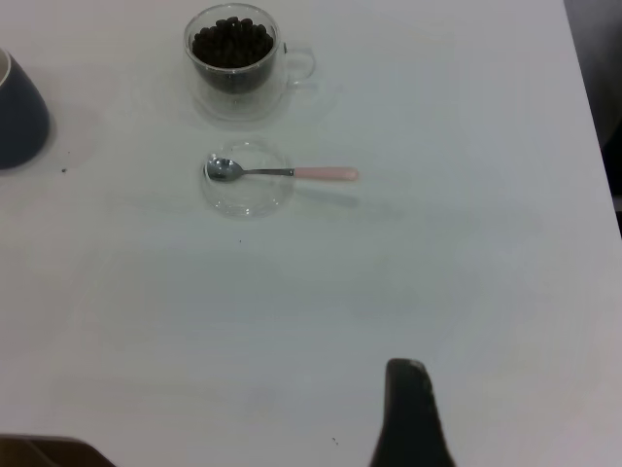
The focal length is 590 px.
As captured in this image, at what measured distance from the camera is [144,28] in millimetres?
637

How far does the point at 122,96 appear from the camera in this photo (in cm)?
59.1

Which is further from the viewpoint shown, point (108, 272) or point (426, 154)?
point (426, 154)

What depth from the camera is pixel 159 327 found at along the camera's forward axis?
1.569 feet

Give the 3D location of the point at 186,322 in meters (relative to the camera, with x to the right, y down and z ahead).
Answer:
(-0.097, 0.068, 0.480)

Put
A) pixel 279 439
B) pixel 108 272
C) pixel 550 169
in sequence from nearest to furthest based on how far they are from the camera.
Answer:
pixel 279 439 → pixel 108 272 → pixel 550 169

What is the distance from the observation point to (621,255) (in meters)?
0.51

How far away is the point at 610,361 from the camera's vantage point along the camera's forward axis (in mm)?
469

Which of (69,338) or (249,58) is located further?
(249,58)

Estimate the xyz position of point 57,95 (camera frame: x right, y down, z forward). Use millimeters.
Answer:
(-245, -142, 590)

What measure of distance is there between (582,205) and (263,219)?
287mm

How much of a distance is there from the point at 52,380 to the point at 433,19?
1.696 feet

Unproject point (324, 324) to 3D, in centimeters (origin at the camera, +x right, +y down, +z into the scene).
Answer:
(1.5, 7.0, 48.1)

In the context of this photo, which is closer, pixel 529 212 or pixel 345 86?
pixel 529 212

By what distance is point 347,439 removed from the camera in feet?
1.44

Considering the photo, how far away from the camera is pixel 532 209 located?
1.756ft

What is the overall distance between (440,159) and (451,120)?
0.160 feet

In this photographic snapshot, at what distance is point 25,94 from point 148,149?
11.1cm

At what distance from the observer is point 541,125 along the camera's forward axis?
581mm

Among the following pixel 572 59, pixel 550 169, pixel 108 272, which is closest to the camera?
pixel 108 272

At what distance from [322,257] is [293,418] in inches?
5.42

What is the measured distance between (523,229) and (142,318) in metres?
0.34

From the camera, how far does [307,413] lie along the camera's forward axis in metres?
0.45
